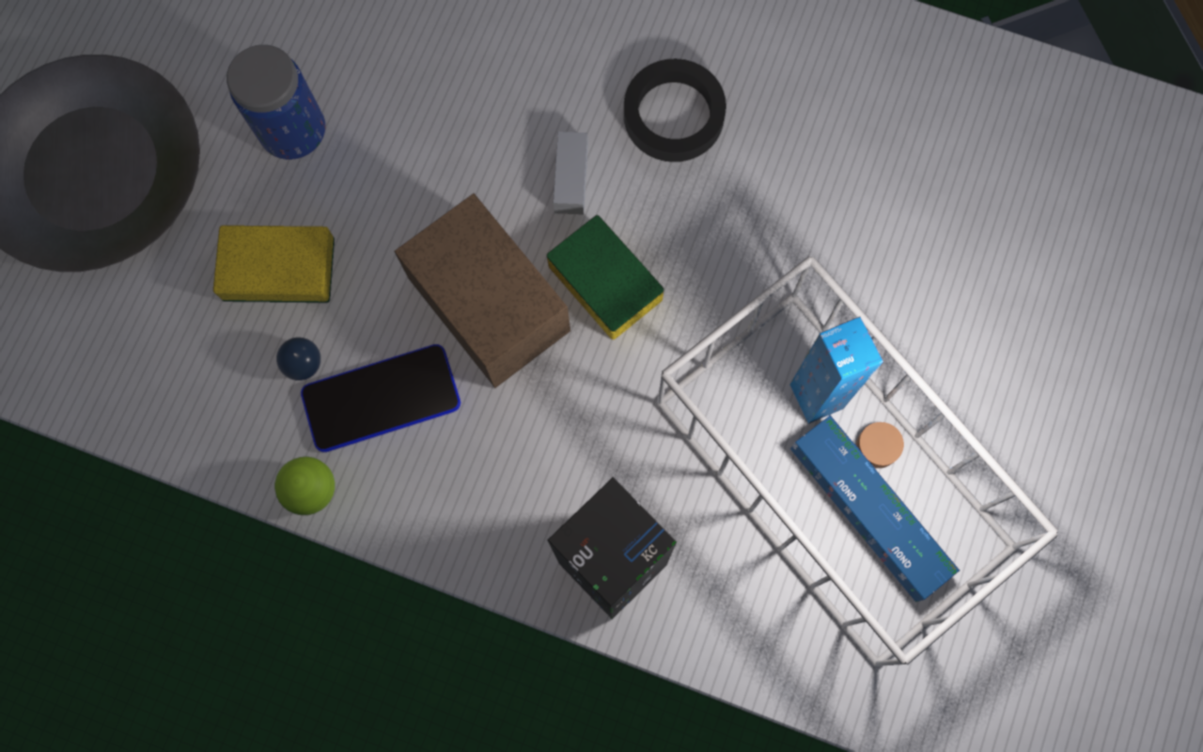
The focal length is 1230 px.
### Am I right that the point at [621, 564] is closer to the camera than the sponge near [605, 276], or not?
yes

### How much distance separates the camera from the box near [484, 289], in meters? Answer in a sentence.
The estimated depth of the box near [484, 289] from the camera is 1.16m.

### how far the block near [570, 173] from the sponge near [605, 276]
Use meters. Answer in a sentence.
The segment joining the block near [570, 173] and the sponge near [605, 276] has a length of 0.12m.

### How far is the block near [570, 173] from where the picture was taken, in meters? Answer in a sentence.
The block near [570, 173] has a depth from the camera of 1.25m.

### What's the spatial distance between the box near [484, 289] and the point at [363, 86], in meters? Answer in a sentence.
The direct distance between the box near [484, 289] and the point at [363, 86] works out to 0.31m.

### Which of the point at [14, 446] and the point at [516, 377] is the camera farther from? Answer in a sentence.
Looking at the point at [14, 446] and the point at [516, 377], the one further back is the point at [14, 446].

